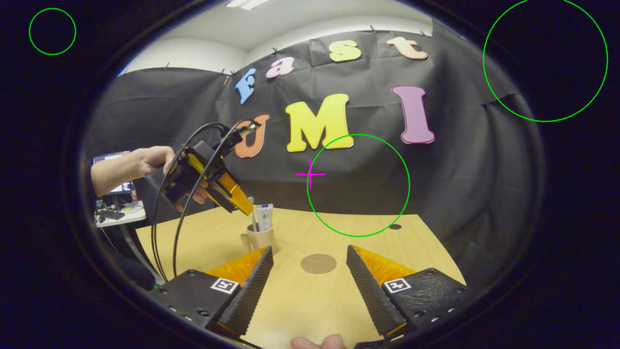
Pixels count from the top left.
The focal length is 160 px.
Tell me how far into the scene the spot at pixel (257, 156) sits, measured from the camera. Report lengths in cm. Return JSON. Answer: {"estimate_cm": 92.9}
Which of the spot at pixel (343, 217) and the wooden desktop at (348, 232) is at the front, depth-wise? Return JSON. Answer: {"estimate": "wooden desktop at (348, 232)"}
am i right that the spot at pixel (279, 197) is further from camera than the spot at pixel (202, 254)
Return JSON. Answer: {"estimate": true}
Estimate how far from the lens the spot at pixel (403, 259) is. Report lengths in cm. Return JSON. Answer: {"estimate_cm": 31.8}
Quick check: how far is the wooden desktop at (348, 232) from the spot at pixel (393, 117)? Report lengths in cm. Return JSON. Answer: {"estimate_cm": 55.9}
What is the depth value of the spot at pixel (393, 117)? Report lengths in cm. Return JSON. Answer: {"estimate_cm": 53.9}
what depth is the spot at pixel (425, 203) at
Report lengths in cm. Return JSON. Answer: {"estimate_cm": 54.8}
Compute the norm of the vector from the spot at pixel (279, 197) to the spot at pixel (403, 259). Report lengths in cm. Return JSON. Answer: {"estimate_cm": 72.0}
